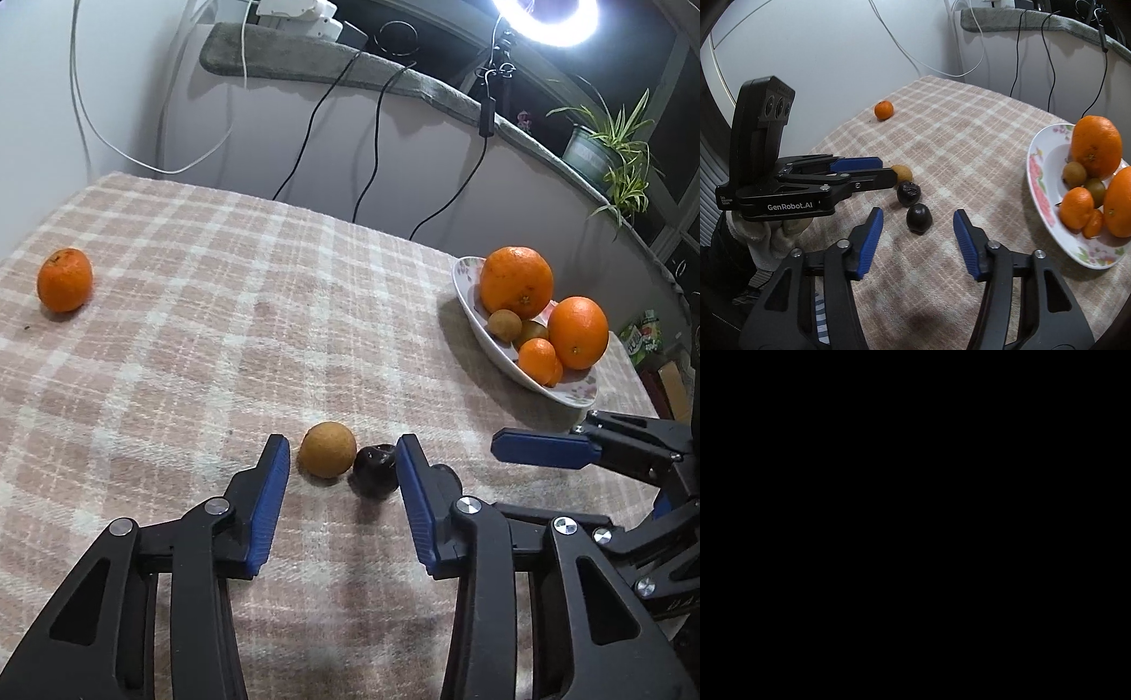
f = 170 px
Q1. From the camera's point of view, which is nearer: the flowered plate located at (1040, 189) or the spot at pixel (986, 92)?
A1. the flowered plate located at (1040, 189)

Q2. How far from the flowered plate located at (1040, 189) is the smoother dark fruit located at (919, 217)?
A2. 11.4 centimeters

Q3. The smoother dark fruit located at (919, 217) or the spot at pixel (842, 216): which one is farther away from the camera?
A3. the spot at pixel (842, 216)

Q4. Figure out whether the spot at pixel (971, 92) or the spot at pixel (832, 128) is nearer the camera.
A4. the spot at pixel (971, 92)

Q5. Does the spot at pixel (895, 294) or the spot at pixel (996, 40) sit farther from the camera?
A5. the spot at pixel (996, 40)

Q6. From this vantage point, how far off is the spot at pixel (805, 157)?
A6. 16.8 centimeters

